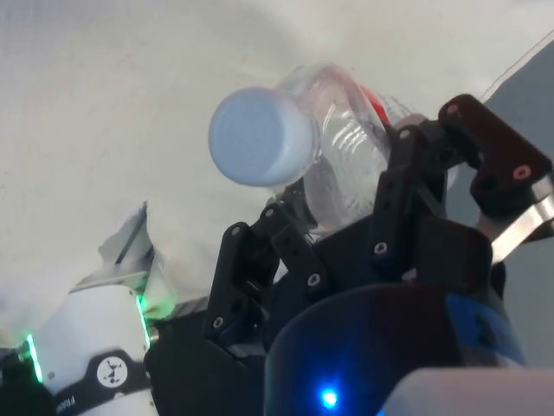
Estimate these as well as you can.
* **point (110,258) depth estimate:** 26 in
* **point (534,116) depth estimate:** 37 in
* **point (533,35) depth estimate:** 24 in
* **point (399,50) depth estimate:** 20 in
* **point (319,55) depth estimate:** 18 in
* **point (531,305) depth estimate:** 38 in
